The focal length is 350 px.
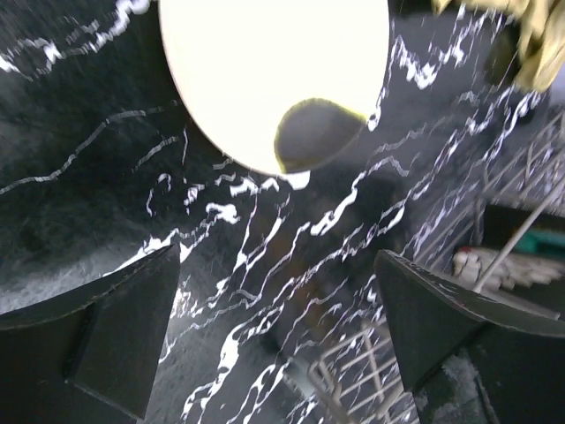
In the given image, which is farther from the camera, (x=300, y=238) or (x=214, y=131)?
(x=300, y=238)

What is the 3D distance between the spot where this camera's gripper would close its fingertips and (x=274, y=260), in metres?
0.094

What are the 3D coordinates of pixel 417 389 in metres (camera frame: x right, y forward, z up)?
(0.041, 0.105, -0.054)

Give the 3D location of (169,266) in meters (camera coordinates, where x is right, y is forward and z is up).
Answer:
(-0.045, 0.134, -0.020)

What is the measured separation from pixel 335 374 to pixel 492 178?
304 mm

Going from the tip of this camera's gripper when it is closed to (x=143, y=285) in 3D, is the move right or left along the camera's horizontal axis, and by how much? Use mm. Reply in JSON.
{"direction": "left", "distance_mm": 43}

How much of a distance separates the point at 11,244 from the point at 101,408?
0.337ft

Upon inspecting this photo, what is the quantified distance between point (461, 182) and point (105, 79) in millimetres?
356

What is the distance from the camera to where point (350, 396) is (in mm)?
352

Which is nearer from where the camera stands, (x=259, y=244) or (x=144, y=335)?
(x=144, y=335)

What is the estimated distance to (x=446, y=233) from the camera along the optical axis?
38.7 centimetres

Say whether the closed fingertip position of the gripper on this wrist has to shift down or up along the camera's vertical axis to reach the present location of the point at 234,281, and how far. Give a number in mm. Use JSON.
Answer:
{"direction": "down", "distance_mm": 24}

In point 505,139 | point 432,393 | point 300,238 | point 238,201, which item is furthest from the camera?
point 505,139

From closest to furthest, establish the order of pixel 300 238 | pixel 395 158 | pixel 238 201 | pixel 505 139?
pixel 238 201 < pixel 300 238 < pixel 395 158 < pixel 505 139

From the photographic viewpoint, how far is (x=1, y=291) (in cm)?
15.1

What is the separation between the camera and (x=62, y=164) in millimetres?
152

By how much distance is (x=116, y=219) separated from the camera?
0.565 ft

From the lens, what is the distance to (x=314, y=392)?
12.24 inches

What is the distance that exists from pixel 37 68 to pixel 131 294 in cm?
10.7

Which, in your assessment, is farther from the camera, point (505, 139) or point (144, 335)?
point (505, 139)

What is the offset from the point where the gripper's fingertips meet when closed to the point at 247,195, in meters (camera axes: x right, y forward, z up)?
(-0.021, 0.066, 0.031)

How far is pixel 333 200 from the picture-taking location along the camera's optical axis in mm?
263

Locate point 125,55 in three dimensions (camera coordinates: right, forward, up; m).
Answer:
(-0.072, 0.156, 0.073)

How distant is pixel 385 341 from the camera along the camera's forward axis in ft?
1.193

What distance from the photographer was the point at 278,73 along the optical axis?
7.93 inches

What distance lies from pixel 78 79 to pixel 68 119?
0.018 m

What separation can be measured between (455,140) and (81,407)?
0.368 metres
